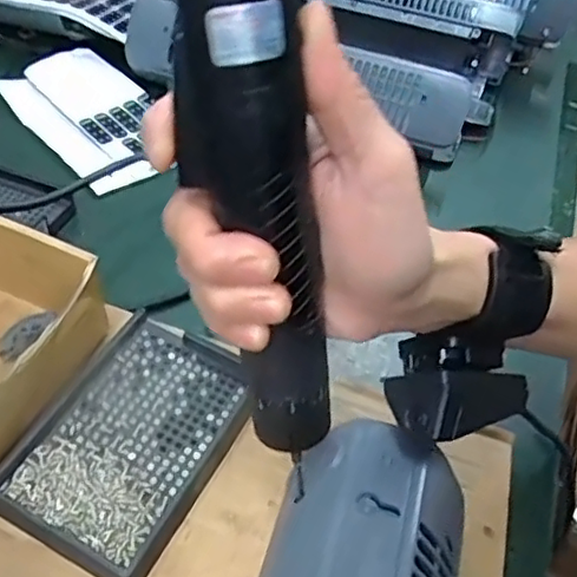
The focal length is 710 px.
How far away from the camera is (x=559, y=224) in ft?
1.867

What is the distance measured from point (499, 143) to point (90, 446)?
18.37 inches

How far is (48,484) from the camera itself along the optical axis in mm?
357

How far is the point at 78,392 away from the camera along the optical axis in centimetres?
39.6

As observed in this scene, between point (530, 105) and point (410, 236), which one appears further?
point (530, 105)

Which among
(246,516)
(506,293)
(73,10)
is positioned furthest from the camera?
(73,10)

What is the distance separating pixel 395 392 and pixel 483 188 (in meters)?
0.422

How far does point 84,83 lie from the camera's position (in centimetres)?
60.9

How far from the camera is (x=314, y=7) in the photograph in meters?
0.215

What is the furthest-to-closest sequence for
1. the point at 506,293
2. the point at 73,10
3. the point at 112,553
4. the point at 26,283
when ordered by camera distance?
the point at 73,10, the point at 26,283, the point at 112,553, the point at 506,293

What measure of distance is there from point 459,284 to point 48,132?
424 millimetres

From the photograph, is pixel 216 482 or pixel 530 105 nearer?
pixel 216 482

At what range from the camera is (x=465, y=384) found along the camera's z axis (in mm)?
306

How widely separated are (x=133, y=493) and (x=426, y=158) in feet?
1.222

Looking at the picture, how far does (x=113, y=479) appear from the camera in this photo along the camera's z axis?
14.32 inches

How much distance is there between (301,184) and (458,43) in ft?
1.496

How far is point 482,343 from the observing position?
0.998 feet

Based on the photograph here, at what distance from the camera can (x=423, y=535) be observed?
300 mm

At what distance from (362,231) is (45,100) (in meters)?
0.454

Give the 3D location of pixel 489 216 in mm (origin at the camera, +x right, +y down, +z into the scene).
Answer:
(196, -71, 696)

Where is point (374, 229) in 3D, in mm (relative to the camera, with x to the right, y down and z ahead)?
(30, -20, 243)

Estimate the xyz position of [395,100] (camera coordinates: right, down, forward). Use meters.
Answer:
(0.088, -0.154, 0.576)

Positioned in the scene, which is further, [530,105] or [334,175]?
[530,105]
